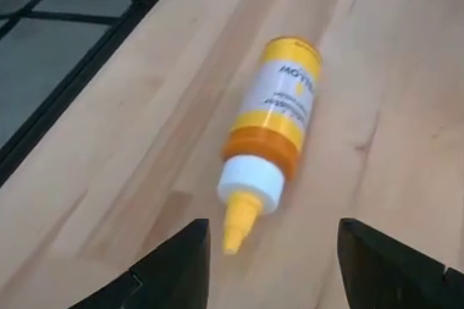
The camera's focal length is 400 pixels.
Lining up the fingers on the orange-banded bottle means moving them 0.4 cm to the left and 0.5 cm up.
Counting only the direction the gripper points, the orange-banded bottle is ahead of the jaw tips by 6.6 cm.
